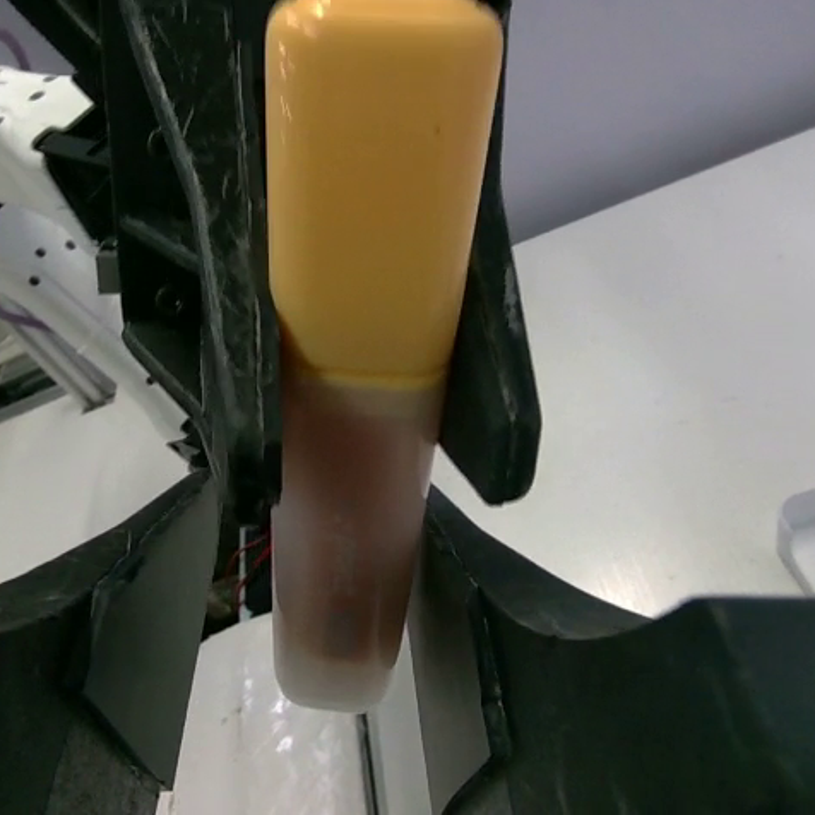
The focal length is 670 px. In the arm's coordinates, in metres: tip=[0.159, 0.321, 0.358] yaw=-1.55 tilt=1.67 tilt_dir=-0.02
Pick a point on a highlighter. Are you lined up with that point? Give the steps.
Highlighter: pixel (382, 79)
Where the gripper would land if it went straight down: (305, 485)
Gap right in the image ~ 0.046 m
Gap up in the image ~ -0.027 m, after correcting for the viewing angle (in raw pixels, the point is above the landing spot)
Image right, in the arm's axes = (cos(yaw), sin(yaw)) = (cos(-1.55), sin(-1.55)) = (0.021, -1.000)
Image up, in the arm's axes = (-sin(yaw), cos(yaw)) = (1.000, 0.021)
Move = gap right * image right + gap up * image up = 0.046 * (0.021, -1.000) + (-0.027) * (1.000, 0.021) = (-0.026, -0.047) m
Target = tip + move = (0.159, 0.321) + (-0.026, -0.047) = (0.133, 0.274) m
Length of the move = sqrt((-0.026)**2 + (-0.047)**2) = 0.054 m
Lined up (within 0.02 m)? 0.054 >= 0.02, so no
